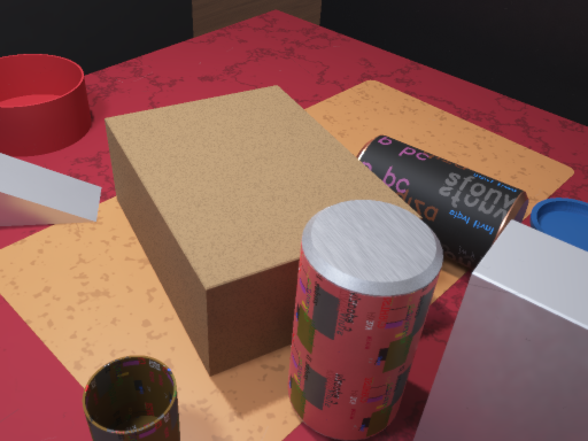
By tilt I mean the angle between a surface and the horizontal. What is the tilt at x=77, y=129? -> 89°
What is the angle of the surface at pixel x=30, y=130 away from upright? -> 0°
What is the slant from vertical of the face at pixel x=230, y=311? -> 0°
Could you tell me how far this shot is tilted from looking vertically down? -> 51°
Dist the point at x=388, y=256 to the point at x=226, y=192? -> 0.140 metres
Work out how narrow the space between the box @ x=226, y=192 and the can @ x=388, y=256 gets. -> 0.012 metres
